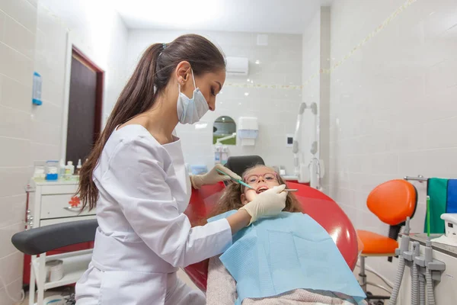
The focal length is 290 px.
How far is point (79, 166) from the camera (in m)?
2.860
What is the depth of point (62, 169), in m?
2.537
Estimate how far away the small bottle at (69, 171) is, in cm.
255.7
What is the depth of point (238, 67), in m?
4.121
